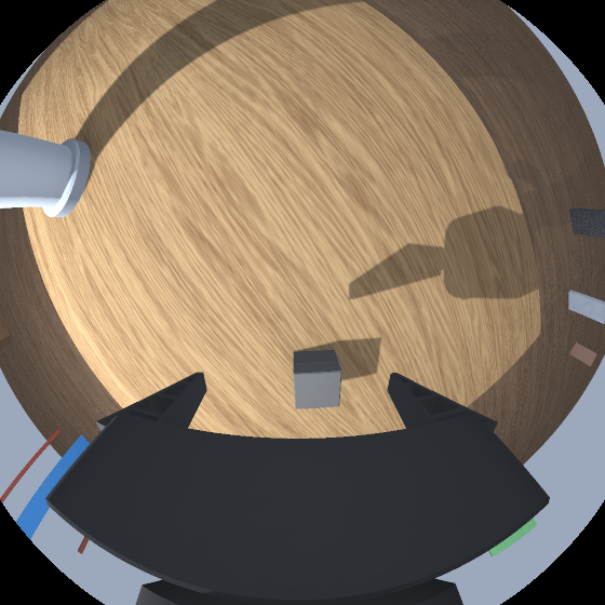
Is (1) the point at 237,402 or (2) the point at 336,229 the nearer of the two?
(2) the point at 336,229

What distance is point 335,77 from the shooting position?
0.120 m

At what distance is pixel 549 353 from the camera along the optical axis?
3.311ft

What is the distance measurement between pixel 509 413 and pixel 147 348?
226.6 cm

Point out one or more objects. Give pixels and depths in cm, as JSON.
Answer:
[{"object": "block", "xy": [317, 379], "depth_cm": 15.1}]

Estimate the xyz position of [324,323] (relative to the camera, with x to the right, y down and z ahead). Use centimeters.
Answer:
(1.7, 1.7, 17.6)

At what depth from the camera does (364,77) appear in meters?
0.120

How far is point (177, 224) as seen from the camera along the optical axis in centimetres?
15.1

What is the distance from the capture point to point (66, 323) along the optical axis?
0.553ft

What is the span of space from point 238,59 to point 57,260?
28.9 cm

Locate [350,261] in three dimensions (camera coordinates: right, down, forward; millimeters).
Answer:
(36, -30, 164)

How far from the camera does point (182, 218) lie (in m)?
0.150

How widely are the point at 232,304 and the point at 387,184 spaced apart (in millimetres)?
153

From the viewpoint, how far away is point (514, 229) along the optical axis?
157 mm

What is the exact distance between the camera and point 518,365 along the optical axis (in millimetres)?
993

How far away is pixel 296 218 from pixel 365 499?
159 mm

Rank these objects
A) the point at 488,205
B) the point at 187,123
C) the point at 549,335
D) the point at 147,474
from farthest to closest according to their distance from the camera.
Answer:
the point at 549,335
the point at 488,205
the point at 187,123
the point at 147,474

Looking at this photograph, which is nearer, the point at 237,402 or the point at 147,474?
the point at 147,474
